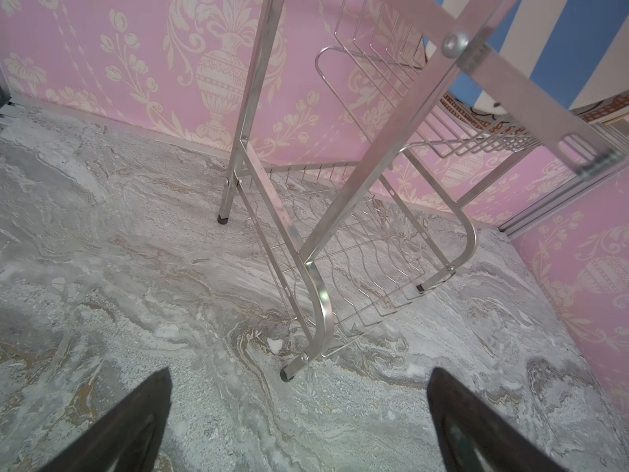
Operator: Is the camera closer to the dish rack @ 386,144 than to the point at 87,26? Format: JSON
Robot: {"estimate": true}
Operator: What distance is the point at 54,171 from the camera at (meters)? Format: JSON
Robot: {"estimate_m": 0.333}
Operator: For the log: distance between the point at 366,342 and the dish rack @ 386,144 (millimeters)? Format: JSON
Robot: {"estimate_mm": 324}
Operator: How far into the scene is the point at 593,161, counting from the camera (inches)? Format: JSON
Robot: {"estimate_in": 4.1}
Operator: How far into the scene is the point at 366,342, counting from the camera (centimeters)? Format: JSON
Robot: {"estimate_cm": 40.6}
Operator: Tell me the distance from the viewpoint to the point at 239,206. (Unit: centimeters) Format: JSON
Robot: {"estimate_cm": 44.0}
